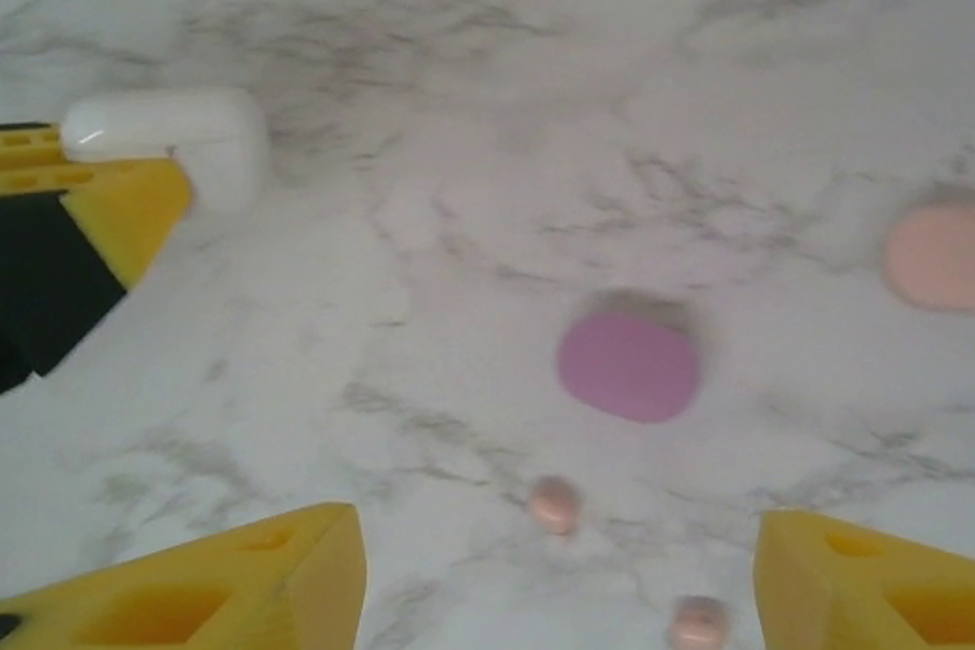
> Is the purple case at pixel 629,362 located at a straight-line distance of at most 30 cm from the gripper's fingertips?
yes
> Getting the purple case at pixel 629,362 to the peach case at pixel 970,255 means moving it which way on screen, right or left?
right
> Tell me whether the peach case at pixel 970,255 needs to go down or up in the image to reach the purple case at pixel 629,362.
down
